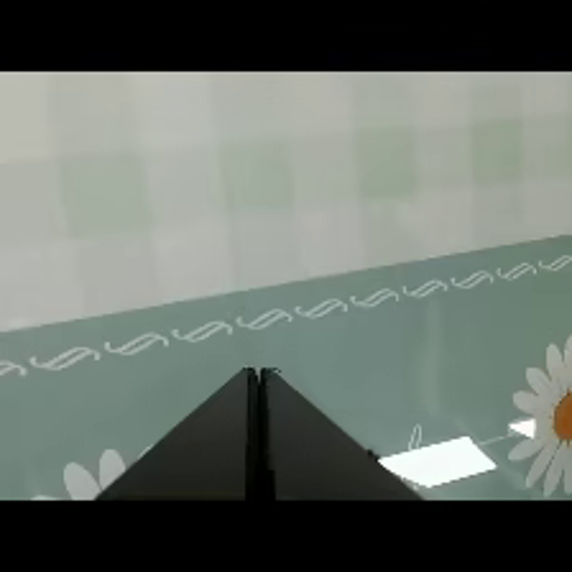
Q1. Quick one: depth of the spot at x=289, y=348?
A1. 34.5 cm

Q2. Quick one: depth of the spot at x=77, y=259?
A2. 29.5 cm

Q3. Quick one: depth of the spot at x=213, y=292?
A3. 32.3 cm

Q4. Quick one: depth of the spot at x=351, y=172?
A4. 34.2 cm

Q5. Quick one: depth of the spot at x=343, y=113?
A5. 33.4 cm

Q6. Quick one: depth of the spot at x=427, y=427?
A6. 38.8 cm

